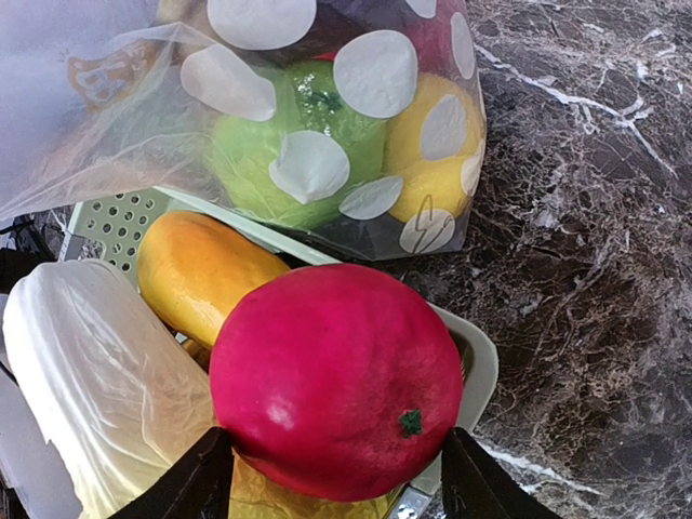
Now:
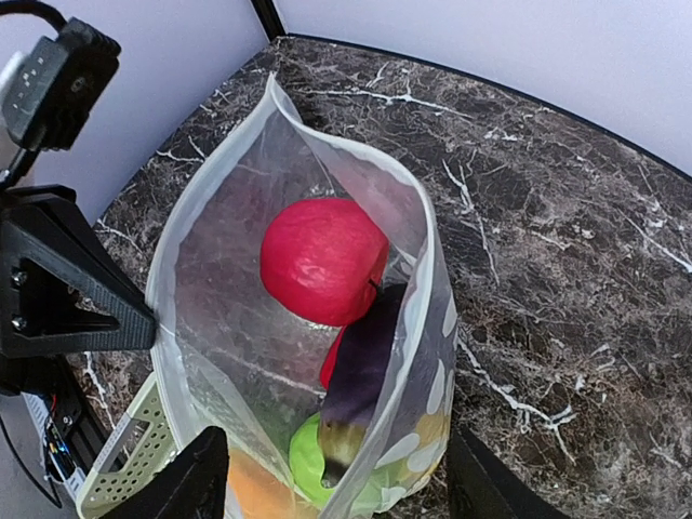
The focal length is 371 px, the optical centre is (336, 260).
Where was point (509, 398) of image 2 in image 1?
[554, 91]
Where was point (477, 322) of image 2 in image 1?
[480, 18]
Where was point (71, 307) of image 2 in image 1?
moved
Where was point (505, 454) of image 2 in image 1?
[574, 166]
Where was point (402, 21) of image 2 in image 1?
out of view
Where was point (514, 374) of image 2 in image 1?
[549, 64]
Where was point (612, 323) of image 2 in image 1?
[655, 9]
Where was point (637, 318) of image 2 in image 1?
[684, 6]
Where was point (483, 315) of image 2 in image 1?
[486, 10]
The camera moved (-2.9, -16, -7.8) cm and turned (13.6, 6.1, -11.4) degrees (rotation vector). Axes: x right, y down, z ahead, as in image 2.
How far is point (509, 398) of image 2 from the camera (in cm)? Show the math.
In image 1: (554, 91)
Lens distortion: too large to triangulate
Depth: about 30.3 cm
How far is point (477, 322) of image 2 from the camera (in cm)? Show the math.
In image 1: (480, 18)
Lens distortion: too large to triangulate
Depth: about 34.2 cm
